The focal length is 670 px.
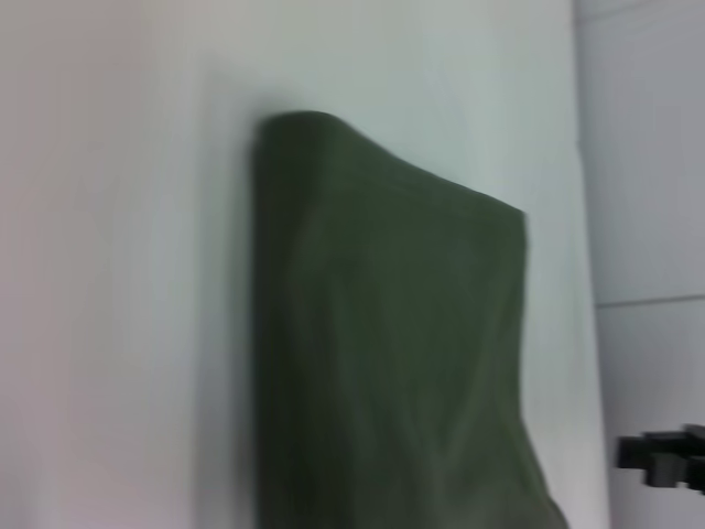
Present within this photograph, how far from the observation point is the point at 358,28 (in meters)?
0.35

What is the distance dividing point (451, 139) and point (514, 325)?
13.6 cm

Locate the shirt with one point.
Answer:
(386, 353)

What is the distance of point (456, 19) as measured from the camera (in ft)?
1.58

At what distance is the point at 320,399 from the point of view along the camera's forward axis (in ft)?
0.78

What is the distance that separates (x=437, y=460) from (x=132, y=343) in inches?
5.56

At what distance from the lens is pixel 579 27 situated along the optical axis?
0.89 meters

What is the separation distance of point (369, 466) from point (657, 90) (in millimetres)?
756

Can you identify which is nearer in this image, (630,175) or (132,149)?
(132,149)

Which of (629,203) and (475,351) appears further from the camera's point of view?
(629,203)

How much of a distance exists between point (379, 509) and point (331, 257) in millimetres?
93

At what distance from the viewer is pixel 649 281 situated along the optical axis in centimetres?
80.8

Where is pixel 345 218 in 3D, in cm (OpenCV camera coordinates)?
(0.0, -1.9, 25.9)

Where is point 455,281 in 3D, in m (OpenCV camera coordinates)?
(0.054, 0.006, 0.328)

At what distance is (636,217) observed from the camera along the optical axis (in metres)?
0.82

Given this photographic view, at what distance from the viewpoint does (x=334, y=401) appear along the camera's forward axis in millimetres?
237

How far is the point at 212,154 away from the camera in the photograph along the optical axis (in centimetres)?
24.1
